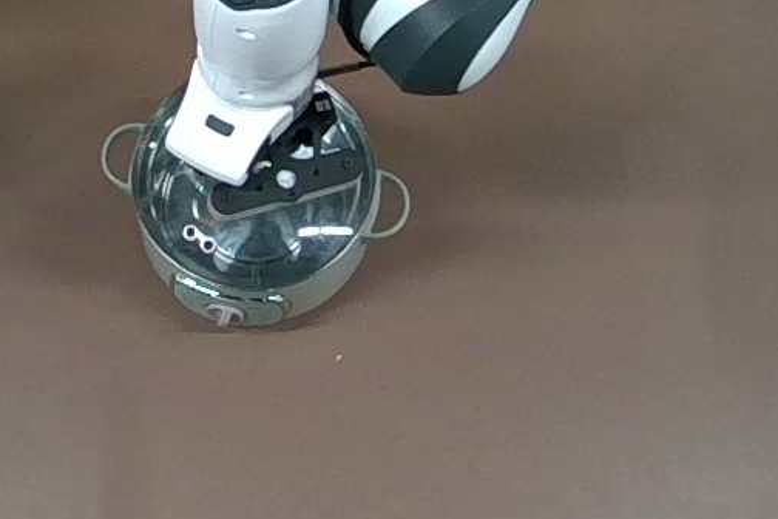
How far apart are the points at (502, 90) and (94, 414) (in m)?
0.583
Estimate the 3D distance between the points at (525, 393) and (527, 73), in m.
0.372
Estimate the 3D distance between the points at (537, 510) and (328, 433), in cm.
22.0
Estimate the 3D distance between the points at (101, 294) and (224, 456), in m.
0.219
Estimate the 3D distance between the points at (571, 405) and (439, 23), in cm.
56.8
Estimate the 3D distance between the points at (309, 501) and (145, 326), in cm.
24.8
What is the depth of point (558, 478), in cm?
101.7
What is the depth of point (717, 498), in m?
1.011
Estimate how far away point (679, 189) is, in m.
1.127
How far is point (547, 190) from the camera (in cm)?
112.7
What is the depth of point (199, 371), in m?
1.065
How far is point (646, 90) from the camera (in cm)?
116.4
